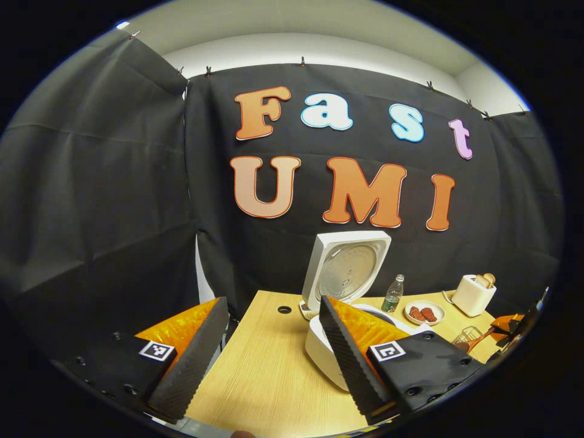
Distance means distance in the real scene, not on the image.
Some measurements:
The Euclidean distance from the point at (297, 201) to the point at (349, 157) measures 31.4 cm.
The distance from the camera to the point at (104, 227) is 37.4 cm.
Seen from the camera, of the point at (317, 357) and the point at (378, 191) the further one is the point at (378, 191).
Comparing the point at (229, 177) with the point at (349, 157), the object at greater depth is the point at (229, 177).
